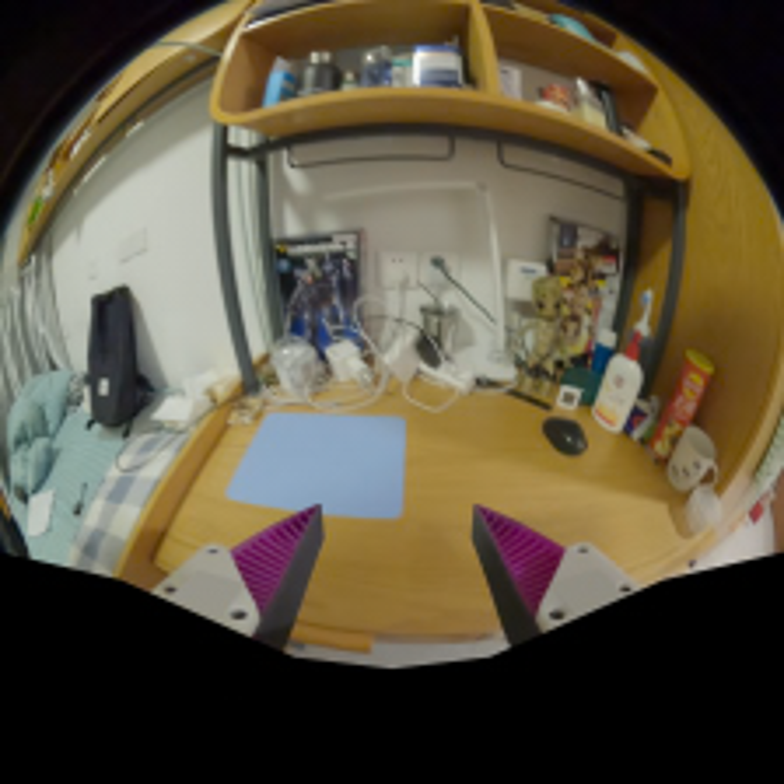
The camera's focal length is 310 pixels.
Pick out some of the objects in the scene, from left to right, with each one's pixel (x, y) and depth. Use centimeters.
1. blue mat: [351, 467]; 45.4 cm
2. white power strip: [453, 376]; 59.9 cm
3. gold robot figurine: [551, 351]; 59.7 cm
4. black computer mouse: [565, 435]; 45.0 cm
5. blue bottle: [603, 351]; 58.1 cm
6. white spray bottle: [621, 386]; 44.0 cm

